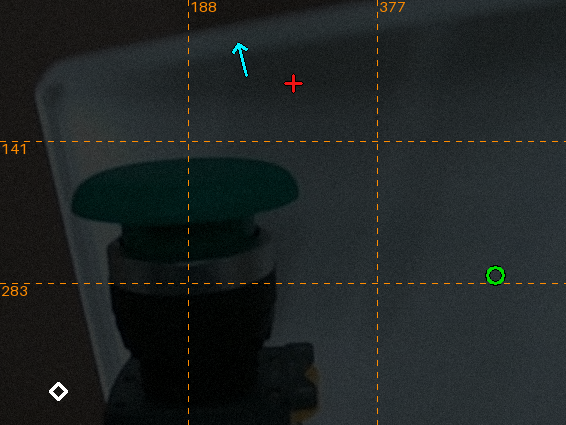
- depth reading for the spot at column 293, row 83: 25 cm
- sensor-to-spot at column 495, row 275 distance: 27 cm
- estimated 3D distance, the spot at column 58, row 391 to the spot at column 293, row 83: 15 cm
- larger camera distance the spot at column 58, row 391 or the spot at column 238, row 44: The spot at column 58, row 391
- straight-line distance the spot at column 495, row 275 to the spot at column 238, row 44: 12 cm
